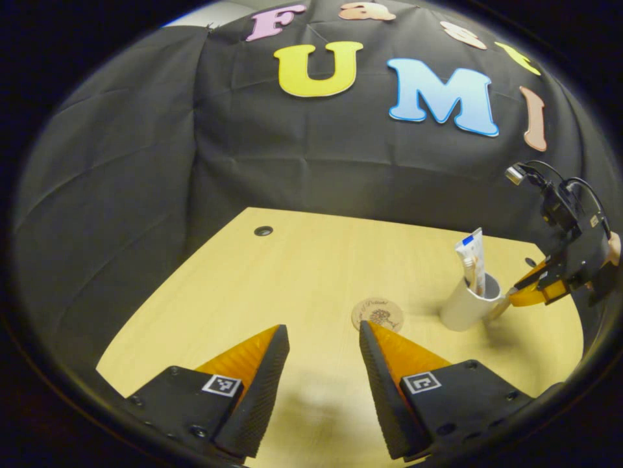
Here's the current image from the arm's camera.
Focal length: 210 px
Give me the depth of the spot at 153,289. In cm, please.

64.6

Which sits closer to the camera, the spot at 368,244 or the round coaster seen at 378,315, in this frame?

round coaster seen at 378,315

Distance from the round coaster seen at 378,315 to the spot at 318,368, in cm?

15.8

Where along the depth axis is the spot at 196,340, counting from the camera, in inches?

11.0

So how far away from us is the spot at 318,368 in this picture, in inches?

10.1

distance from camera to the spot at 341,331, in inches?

12.6

